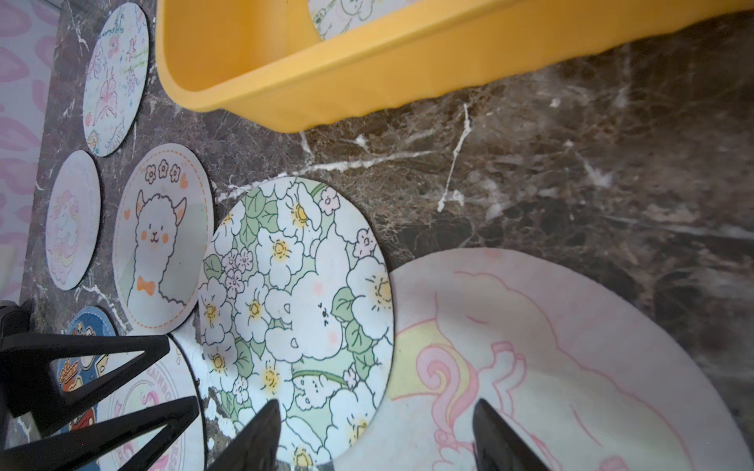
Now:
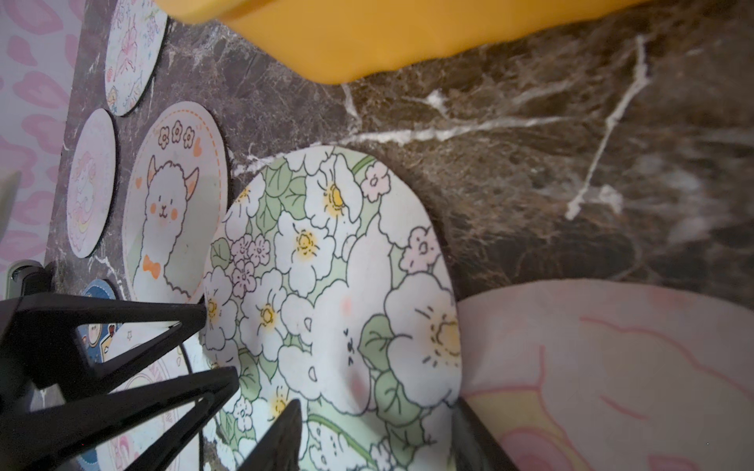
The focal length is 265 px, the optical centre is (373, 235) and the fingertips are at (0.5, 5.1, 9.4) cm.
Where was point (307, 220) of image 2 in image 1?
[280, 232]
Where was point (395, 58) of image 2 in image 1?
[329, 118]
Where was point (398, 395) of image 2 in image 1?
[359, 333]
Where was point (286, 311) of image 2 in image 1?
[269, 302]
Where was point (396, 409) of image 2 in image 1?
[359, 342]
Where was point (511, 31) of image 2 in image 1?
[393, 104]
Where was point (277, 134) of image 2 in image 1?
[252, 167]
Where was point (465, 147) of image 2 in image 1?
[380, 171]
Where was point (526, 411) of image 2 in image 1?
[430, 334]
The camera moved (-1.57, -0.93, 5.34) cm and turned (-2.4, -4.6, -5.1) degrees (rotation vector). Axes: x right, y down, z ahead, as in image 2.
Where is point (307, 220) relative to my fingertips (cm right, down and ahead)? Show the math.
Same point in image 1: (280, 232)
Lens distortion: small
Without the rotation = (280, 232) rotated by (2.4, 4.6, 5.1) degrees = (304, 214)
Disparity in y = 214 − 220 = -6 px, too small to triangulate
Depth ≈ 14.2 cm
Right of the camera = (x − centre x) × depth / focal length = (307 − 373) × 14.2 / 265 = -3.5 cm
Down from the camera = (y − centre y) × depth / focal length = (220 − 235) × 14.2 / 265 = -0.8 cm
Offset = (right, down, depth) − fingertips = (-3.5, -0.8, 14.2) − (0.5, 5.1, 9.4) = (-4.0, -5.9, 4.8) cm
Between the fingers? no
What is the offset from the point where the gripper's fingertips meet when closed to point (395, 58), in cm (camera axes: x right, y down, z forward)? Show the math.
Same point in image 1: (329, 118)
Lens distortion: small
Without the rotation = (329, 118) rotated by (2.4, 4.6, 5.1) degrees = (361, 103)
Disparity in y = 103 − 58 = 45 px
Pixels from centre = 103 − 235 = -132 px
Depth = (focal length × move down − pixels from centre × move ahead) / disparity = (265 × (-0.93) − (-132) × 5.34) / 45 = (-246.45 − (-704.88)) / 45 = 458.43 / 45 = 10.2 cm
Right of the camera ≈ 0.8 cm
Down from the camera ≈ -6.4 cm
Offset = (right, down, depth) − fingertips = (0.8, -6.4, 10.2) − (0.5, 5.1, 9.4) = (0.3, -11.5, 0.8) cm
Between the fingers? no
